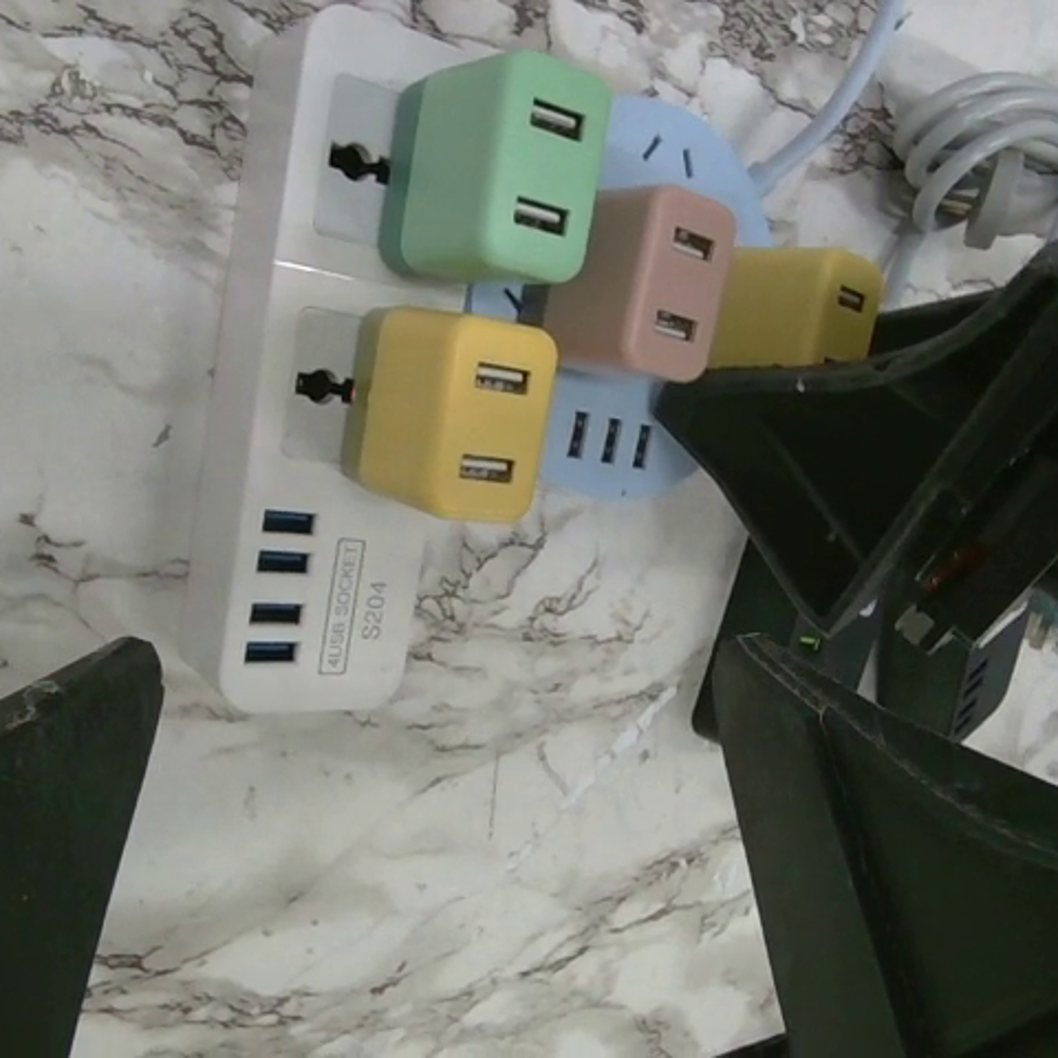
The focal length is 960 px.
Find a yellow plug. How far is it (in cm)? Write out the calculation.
Position in the image: (455, 373)
Endpoints: (434, 514), (463, 316)
Size in the image = sqrt((463 - 434)**2 + (514 - 316)**2) = 200 px
Actual size ~ 3.9 cm
Distance = focal length * actual size / size in the image = 960 * 3.9 / 200 = 18.7 cm
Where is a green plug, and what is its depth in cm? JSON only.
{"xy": [501, 126], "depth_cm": 17.6}
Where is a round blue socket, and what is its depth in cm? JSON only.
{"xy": [618, 457], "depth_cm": 26.9}
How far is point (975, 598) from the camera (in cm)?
20.0
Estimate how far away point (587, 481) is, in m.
0.265
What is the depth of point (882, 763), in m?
0.093
